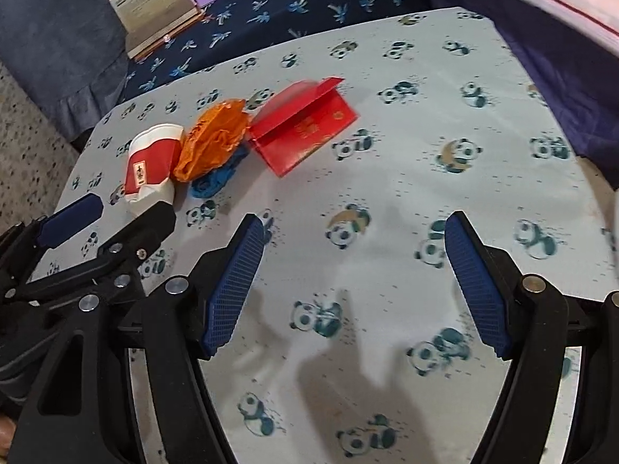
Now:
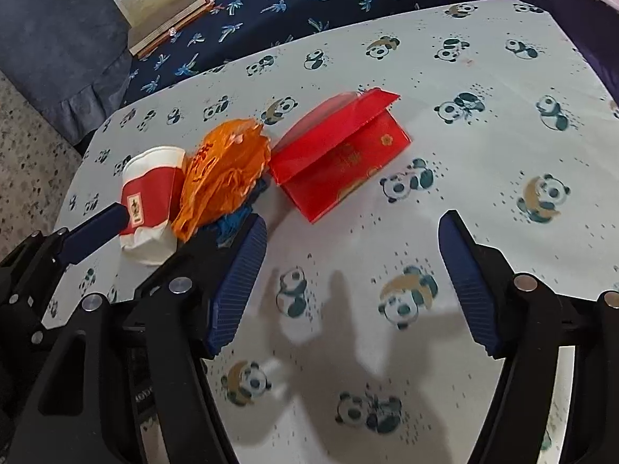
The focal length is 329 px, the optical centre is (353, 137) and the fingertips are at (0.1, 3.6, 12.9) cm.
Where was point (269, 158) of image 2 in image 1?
[249, 126]
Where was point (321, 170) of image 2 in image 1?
[287, 137]
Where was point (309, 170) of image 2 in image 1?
[279, 137]
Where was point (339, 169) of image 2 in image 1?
[301, 137]
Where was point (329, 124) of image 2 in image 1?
[293, 102]
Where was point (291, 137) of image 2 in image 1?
[265, 111]
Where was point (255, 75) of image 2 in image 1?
[240, 73]
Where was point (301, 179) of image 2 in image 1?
[272, 142]
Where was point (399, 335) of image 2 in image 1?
[340, 254]
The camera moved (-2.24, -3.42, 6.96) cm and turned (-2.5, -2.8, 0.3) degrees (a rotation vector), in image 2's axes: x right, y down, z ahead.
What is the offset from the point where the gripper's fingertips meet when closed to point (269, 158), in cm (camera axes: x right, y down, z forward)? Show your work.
Match in image 1: (249, 126)
Lens distortion: small
With the camera's turn undone = (249, 126) rotated by (2.5, 2.8, -0.3) degrees = (266, 112)
Parallax in y = 112 - 158 = -46 px
Pixels from centre = 112 - 137 = -25 px
Depth = (focal length × move down - pixels from centre × move ahead) / parallax = (329 × (-3.42) - (-25) × 6.96) / (-46) = (-1125.18 - (-174)) / (-46) = -951.18 / (-46) = 20.7 cm
Right of the camera ≈ -5.5 cm
Down from the camera ≈ 1.4 cm
From the fingertips = (right, down, depth) - fingertips = (-5.5, 1.4, 20.7) - (0.1, 3.6, 12.9) = (-5.6, -2.2, 7.8) cm
Between the fingers? no
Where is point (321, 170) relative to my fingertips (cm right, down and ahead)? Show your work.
Match in image 1: (287, 137)
Lens distortion: small
With the camera's turn undone = (287, 137) rotated by (2.5, 2.8, -0.3) degrees = (303, 123)
Parallax in y = 123 - 170 = -47 px
Pixels from centre = 123 - 137 = -14 px
Depth = (focal length × move down - pixels from centre × move ahead) / parallax = (329 × (-3.42) - (-14) × 6.96) / (-47) = (-1125.18 - (-97.44)) / (-47) = -1027.74 / (-47) = 21.9 cm
Right of the camera = (x - centre x) × depth / focal length = (321 - 353) × 21.9 / 329 = -2.1 cm
Down from the camera = (y - centre y) × depth / focal length = (170 - 137) × 21.9 / 329 = 2.2 cm
From the fingertips = (right, down, depth) - fingertips = (-2.1, 2.2, 21.9) - (0.1, 3.6, 12.9) = (-2.2, -1.4, 9.0) cm
Between the fingers? no
